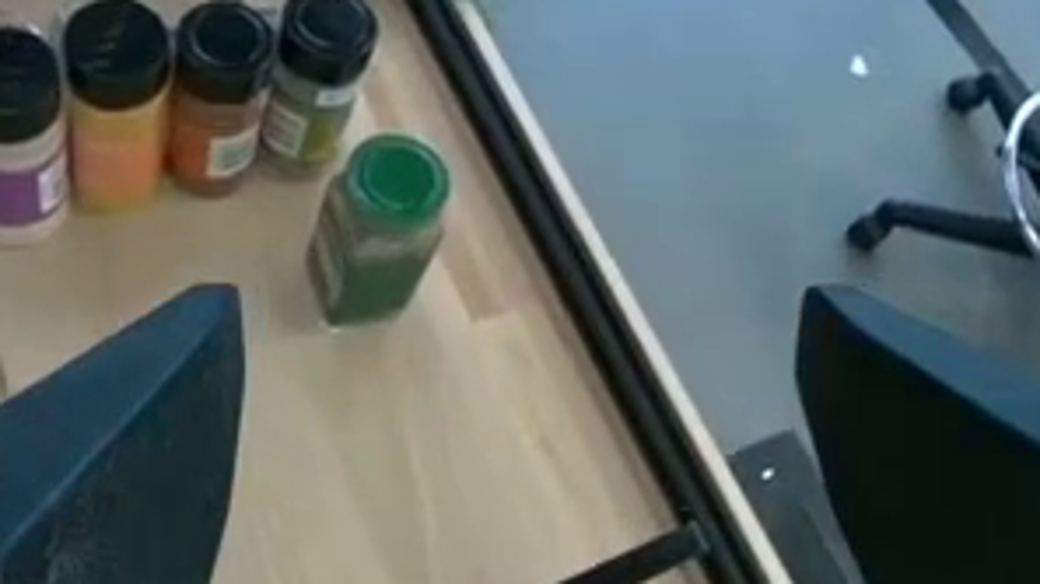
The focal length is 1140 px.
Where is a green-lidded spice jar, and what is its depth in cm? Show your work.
Pixel: (379, 232)
Edge pixels: (321, 217), (436, 249)
Span in pixels = √((436 − 321)² + (249 − 217)²) = 119 px
Actual span ≈ 5.3 cm
Distance = focal length × actual span / span in pixels = 1140 × 5.3 / 119 = 50.8 cm
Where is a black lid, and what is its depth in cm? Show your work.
Pixel: (5, 85)
Edge pixels: (3, 29), (3, 141)
Span in pixels = 141 − 29 = 112 px
Actual span ≈ 4.6 cm
Distance = focal length × actual span / span in pixels = 1140 × 4.6 / 112 = 46.8 cm
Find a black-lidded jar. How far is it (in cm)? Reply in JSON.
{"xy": [323, 47], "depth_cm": 50.7}
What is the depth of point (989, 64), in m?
2.007
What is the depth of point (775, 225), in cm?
170.4
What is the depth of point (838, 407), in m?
0.097
